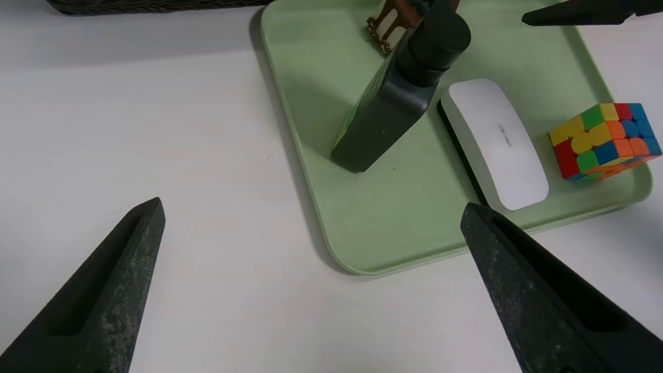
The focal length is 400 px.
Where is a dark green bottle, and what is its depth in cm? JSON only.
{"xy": [390, 107], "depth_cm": 26.2}
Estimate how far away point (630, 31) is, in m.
0.51
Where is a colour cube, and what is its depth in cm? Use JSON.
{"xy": [603, 142], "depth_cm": 36.3}
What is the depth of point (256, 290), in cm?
30.1
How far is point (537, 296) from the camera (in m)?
0.09
